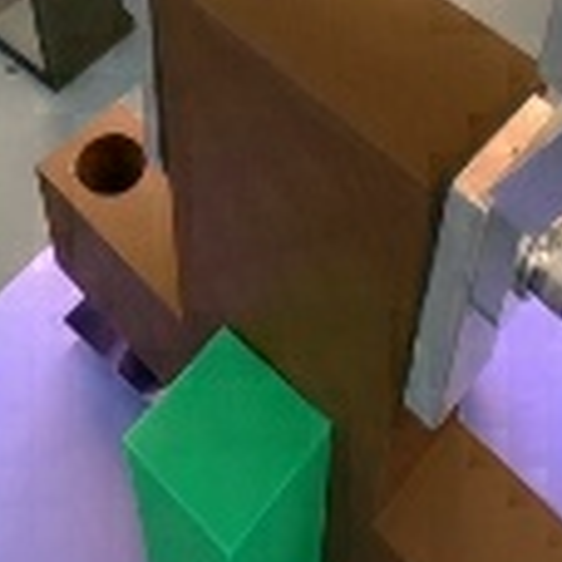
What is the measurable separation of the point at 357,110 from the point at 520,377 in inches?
5.11

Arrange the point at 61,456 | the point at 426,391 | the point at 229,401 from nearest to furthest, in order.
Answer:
the point at 426,391 → the point at 229,401 → the point at 61,456

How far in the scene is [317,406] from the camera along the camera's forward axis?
0.16 meters

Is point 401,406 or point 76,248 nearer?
point 401,406

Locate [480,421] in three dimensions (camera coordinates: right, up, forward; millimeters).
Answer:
(58, -31, 223)

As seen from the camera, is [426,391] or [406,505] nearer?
[426,391]

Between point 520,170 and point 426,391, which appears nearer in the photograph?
point 520,170

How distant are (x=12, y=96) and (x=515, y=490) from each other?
0.31 metres

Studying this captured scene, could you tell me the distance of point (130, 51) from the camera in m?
0.42

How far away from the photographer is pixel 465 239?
0.387 feet

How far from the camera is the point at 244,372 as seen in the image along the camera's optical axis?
6.44 inches

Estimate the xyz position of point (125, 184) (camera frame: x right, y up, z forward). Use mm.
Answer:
(-48, 22, 242)

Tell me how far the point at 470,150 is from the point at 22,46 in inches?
13.46

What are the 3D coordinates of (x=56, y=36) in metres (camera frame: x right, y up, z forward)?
(-0.111, 0.089, 0.389)

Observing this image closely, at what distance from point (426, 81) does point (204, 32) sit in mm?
40

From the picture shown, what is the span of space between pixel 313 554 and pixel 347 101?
0.09 m

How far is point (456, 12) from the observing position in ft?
0.45

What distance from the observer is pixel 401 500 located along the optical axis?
172 millimetres

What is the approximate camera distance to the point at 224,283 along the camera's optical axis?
17.1 cm

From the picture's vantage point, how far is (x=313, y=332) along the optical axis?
15.3cm

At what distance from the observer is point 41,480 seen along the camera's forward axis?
0.21m

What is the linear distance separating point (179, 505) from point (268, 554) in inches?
0.84

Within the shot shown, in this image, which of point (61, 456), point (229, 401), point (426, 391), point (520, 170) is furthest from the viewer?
point (61, 456)
